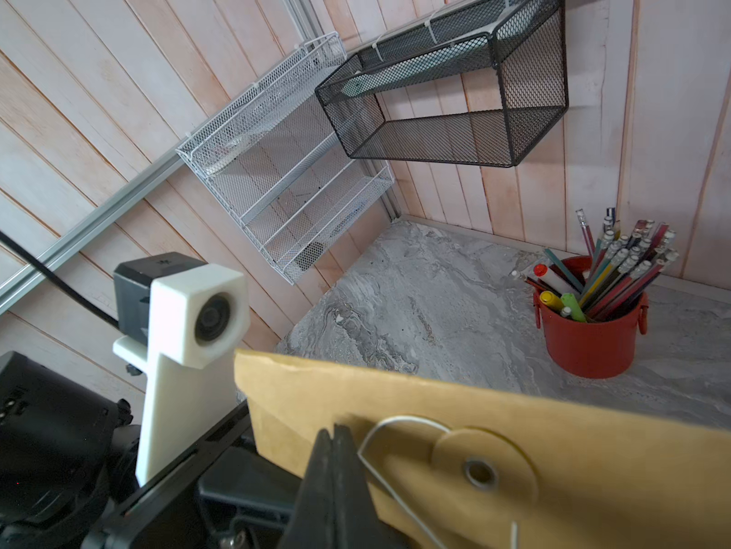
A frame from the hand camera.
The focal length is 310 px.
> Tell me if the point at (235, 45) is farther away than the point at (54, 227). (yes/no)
yes
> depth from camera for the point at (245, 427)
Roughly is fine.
Relative to the camera, the point at (245, 427) sits at a depth of 13cm.
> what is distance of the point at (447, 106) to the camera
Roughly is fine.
The point at (447, 106) appears at a camera distance of 53cm.
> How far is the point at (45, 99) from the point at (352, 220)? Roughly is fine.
Measured point to point, the point at (45, 99) and the point at (352, 220) are 55cm apart.
